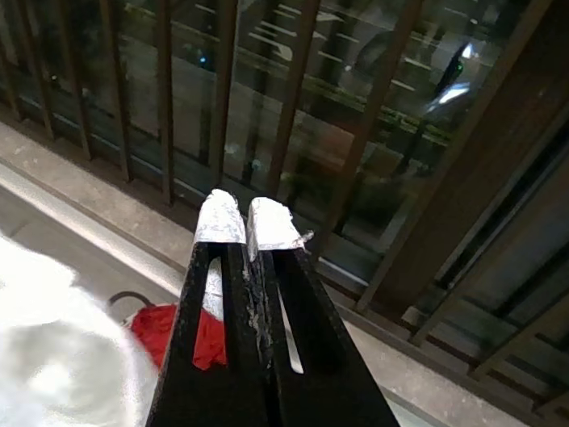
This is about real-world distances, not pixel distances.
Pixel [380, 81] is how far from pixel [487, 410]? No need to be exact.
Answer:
68 centimetres.
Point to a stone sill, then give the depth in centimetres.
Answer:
[133, 214], 121 centimetres
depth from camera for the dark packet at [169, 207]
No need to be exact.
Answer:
I can't find the dark packet in this picture.
